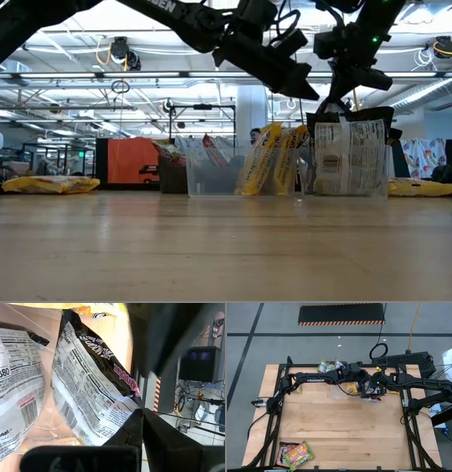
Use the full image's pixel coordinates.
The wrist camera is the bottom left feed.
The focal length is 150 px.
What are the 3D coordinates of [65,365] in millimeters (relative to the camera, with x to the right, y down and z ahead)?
(-43, -21, 145)

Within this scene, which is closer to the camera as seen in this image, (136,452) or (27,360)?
(136,452)

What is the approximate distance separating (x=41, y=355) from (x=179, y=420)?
2.531 m

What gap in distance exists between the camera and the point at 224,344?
1982 millimetres

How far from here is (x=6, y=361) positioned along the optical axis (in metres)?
0.131

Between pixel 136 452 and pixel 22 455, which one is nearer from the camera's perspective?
pixel 136 452

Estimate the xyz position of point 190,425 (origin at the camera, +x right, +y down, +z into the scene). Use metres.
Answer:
(1.358, 0.657, 2.513)

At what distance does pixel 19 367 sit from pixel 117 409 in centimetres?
10.2

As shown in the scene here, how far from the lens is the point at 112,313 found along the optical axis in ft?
0.526

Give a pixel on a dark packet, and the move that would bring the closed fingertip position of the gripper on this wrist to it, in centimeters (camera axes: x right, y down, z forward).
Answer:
(92, 383), offset (-3.7, -2.3, 2.0)

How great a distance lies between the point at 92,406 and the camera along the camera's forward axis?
130mm

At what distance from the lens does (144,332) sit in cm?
6.9

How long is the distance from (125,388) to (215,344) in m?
2.583

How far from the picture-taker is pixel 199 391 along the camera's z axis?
101.58 inches

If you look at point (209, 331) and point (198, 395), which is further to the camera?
point (198, 395)

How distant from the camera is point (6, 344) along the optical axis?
0.133m

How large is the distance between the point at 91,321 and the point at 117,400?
21.1 centimetres

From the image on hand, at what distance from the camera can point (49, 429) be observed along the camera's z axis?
0.251 m
